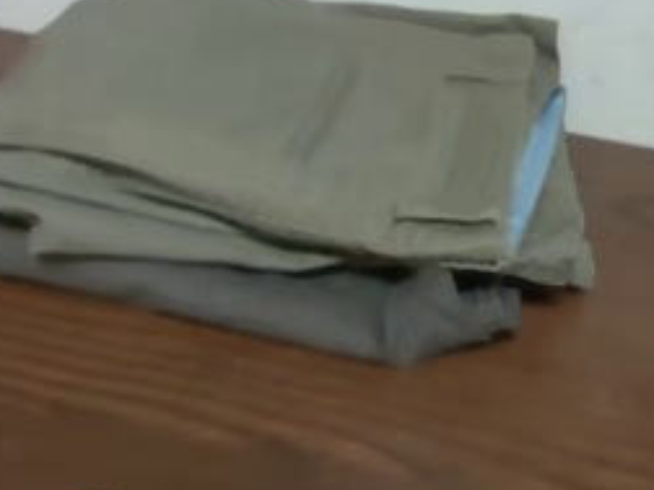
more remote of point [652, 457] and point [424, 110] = Point [424, 110].
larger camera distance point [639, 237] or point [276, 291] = Point [639, 237].
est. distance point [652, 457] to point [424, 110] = 23 centimetres.
